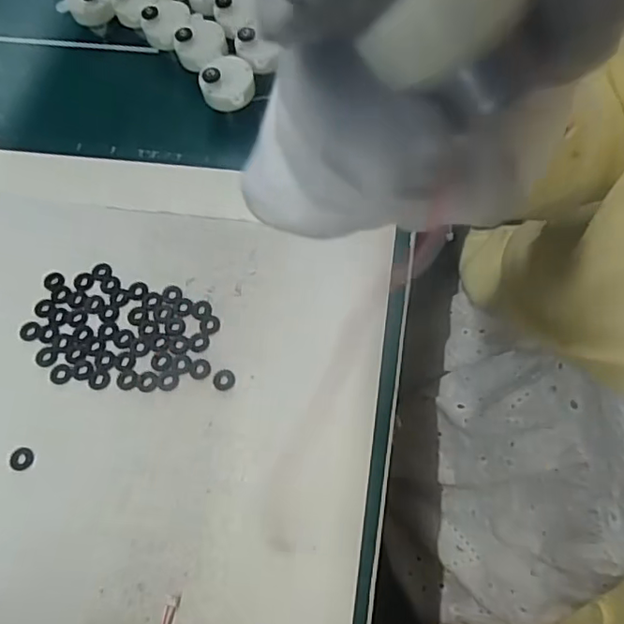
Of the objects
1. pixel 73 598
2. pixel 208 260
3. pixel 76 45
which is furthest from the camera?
pixel 76 45

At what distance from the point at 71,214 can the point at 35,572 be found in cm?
19.1

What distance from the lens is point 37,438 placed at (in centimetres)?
27.2

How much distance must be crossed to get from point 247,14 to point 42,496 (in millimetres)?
308

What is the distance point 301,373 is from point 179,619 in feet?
0.38

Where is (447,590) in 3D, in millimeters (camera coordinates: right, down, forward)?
(89, 183, 375)

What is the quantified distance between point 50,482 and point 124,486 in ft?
0.11

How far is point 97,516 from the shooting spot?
10.05 inches

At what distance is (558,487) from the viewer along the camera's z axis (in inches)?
12.07

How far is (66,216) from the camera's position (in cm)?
33.0

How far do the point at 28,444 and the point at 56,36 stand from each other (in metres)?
0.29

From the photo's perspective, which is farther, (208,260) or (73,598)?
(208,260)

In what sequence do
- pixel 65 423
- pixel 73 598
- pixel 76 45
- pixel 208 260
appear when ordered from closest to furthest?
pixel 73 598 < pixel 65 423 < pixel 208 260 < pixel 76 45

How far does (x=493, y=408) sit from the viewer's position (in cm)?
31.9

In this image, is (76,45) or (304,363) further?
(76,45)

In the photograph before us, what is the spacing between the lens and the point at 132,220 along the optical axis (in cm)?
32.8

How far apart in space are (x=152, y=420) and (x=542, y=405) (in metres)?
0.20

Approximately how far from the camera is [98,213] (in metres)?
0.33

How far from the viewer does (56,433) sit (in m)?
0.27

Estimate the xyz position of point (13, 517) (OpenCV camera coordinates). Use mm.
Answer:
(-133, 92, 255)

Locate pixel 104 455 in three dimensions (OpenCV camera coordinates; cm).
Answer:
(-9.7, 6.8, 26.8)

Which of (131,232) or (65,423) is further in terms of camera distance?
(131,232)

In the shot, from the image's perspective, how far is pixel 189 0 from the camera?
14.75 inches
